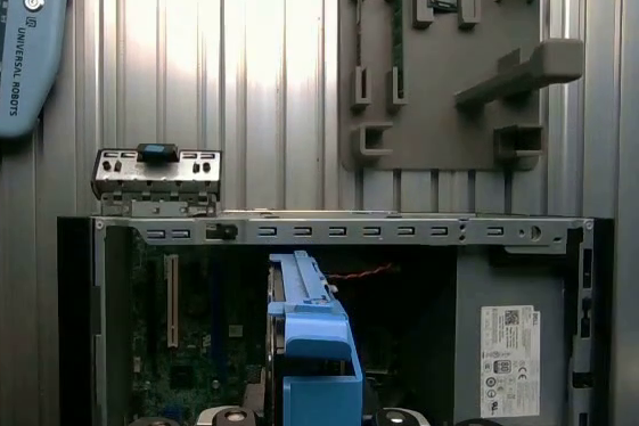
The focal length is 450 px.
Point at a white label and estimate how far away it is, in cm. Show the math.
Position in the image: (510, 327)
Endpoints: (509, 306), (509, 416)
Size in the image = 416 - 306 = 110 px
Real size ≈ 7.6 cm
Distance = focal length · real size / size in the image = 450 · 7.6 / 110 = 31.1 cm
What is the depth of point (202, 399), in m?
0.436
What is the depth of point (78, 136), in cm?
43.7
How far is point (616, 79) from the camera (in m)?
0.466
